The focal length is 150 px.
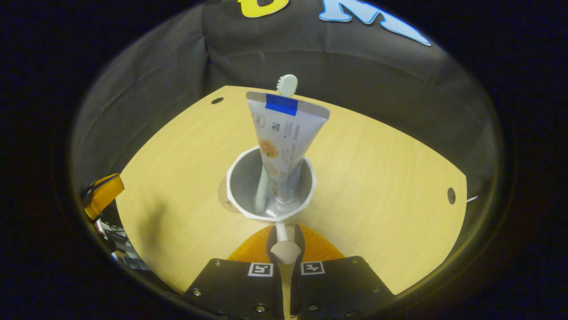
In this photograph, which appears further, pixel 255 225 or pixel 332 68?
pixel 332 68

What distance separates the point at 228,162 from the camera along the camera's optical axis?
13.67 inches

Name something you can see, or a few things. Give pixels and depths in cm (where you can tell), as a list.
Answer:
- toothpaste tube (284, 133)
- coaster (223, 195): 29.2 cm
- cup (235, 178)
- toothbrush (287, 84)

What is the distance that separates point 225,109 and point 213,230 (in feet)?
1.633

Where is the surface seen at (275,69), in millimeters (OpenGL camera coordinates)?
(-38, 433, -458)

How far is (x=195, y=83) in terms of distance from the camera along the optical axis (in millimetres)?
618

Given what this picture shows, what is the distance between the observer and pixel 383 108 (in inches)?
13.64

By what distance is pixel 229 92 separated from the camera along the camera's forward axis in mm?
622

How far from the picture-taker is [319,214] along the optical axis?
0.846 feet

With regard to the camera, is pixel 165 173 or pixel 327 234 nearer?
pixel 327 234

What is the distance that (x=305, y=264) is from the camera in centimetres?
6.1

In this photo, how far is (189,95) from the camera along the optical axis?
2.100 ft

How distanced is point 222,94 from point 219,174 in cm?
54.7

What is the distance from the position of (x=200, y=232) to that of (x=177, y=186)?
0.552ft

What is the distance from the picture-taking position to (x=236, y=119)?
1.500 feet

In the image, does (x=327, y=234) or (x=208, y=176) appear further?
(x=208, y=176)

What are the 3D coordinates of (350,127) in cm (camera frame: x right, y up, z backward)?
(20.6, 12.9, -40.2)

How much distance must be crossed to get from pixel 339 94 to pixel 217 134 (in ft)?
1.430
